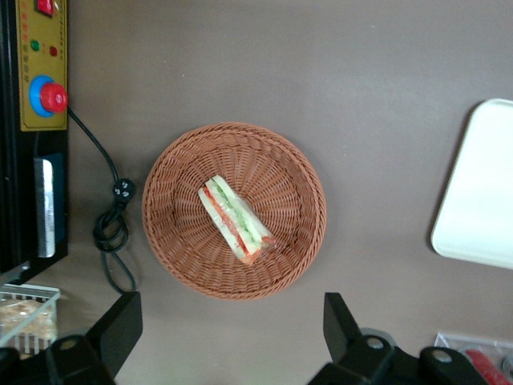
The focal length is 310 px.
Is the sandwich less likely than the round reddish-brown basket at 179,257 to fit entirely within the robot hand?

No

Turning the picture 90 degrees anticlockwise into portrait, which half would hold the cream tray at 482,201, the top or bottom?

Top

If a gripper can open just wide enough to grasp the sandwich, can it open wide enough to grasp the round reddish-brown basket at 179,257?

No

